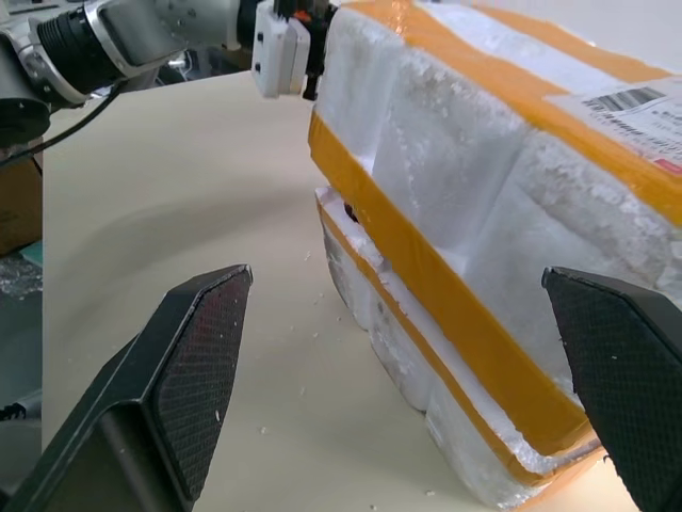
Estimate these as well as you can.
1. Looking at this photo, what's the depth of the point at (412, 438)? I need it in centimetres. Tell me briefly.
The point at (412, 438) has a depth from the camera of 29 centimetres.
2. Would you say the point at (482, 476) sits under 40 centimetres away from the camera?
yes
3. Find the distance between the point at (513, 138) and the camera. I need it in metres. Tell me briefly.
The point at (513, 138) has a depth from the camera of 0.14 metres.
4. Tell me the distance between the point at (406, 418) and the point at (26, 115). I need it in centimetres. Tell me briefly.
As the crow flies, the point at (406, 418) to the point at (26, 115) is 37 centimetres.
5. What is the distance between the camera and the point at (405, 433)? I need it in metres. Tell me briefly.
The estimated depth of the point at (405, 433) from the camera is 0.29 metres.
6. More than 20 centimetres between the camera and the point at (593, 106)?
no
